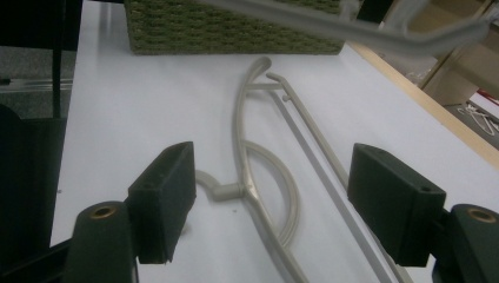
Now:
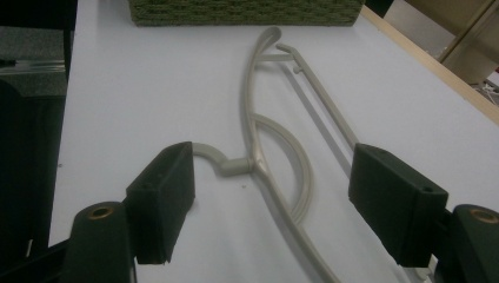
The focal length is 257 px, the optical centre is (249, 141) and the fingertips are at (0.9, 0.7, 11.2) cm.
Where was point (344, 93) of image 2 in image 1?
[330, 120]
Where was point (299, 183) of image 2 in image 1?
[287, 207]
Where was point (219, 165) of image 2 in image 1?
[212, 190]
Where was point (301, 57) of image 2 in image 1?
[290, 86]
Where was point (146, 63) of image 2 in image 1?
[143, 90]
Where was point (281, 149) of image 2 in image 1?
[271, 174]
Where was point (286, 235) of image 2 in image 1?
[274, 258]
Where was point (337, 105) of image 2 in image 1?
[323, 132]
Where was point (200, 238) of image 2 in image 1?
[192, 262]
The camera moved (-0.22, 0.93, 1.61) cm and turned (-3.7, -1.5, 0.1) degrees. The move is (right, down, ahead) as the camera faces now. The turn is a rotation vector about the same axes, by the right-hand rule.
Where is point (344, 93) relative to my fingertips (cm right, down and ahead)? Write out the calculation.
In image 1: (330, 120)
Lens distortion: small, but the parallax is too slight for a reliable depth
Depth: about 32.8 cm
Right of the camera = (x - centre x) * depth / focal length = (344 - 249) * 32.8 / 257 = 12.1 cm
Down from the camera = (y - centre y) * depth / focal length = (93 - 141) * 32.8 / 257 = -6.1 cm
From the fingertips = (right, down, depth) - fingertips = (12.1, -6.1, 32.8) - (0.9, 0.7, 11.2) = (11.2, -6.8, 21.6) cm
Would closing now pinch that exact spot? no
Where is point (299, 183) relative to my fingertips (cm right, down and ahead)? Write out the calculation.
In image 1: (287, 207)
Lens distortion: small
Without the rotation = (287, 207) rotated by (3.7, 1.5, -0.1) degrees = (293, 190)
Shift in y = 190 - 183 = 7 px, too small to triangulate
Depth: about 22.9 cm
Right of the camera = (x - centre x) * depth / focal length = (299 - 249) * 22.9 / 257 = 4.5 cm
Down from the camera = (y - centre y) * depth / focal length = (183 - 141) * 22.9 / 257 = 3.7 cm
From the fingertips = (right, down, depth) - fingertips = (4.5, 3.7, 22.9) - (0.9, 0.7, 11.2) = (3.6, 3.0, 11.7) cm
Would closing now pinch that exact spot? no
